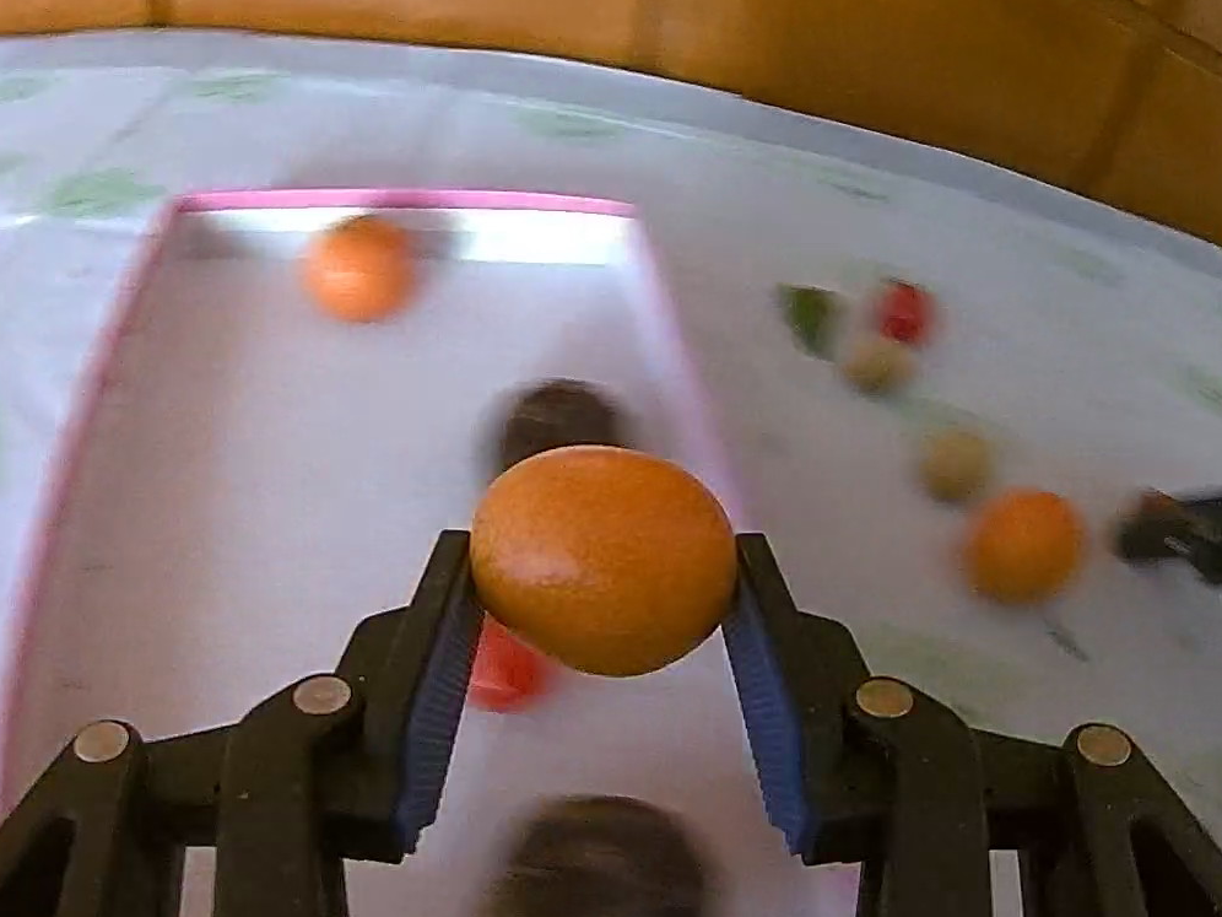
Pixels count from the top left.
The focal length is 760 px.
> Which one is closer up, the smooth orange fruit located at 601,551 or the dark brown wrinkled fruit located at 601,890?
Looks like the smooth orange fruit.
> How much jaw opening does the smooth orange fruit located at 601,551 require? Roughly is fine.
About 4cm.
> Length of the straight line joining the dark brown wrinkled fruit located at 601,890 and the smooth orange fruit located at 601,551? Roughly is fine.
Looks like 9cm.
